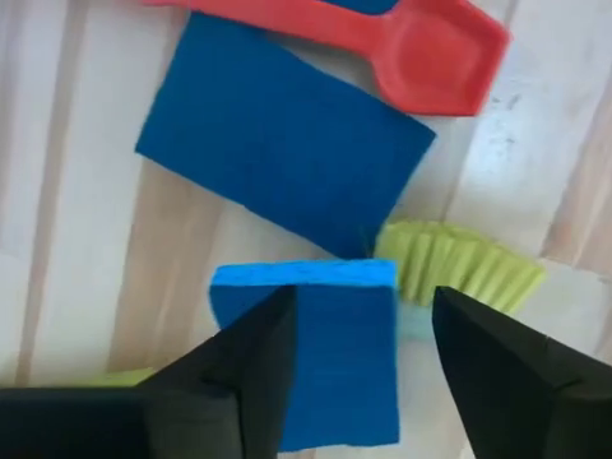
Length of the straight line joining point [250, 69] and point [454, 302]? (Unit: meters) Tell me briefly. distance from point [250, 69] to point [454, 302] is roughly 0.12m
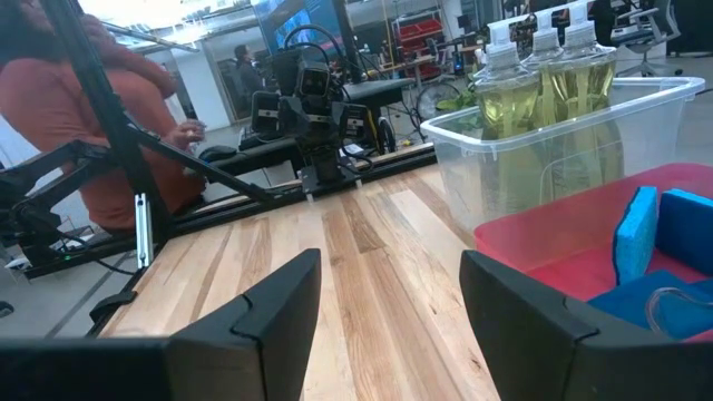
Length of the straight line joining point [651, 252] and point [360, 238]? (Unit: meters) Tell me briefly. distance from point [651, 252] to point [360, 238] is roughly 0.34m
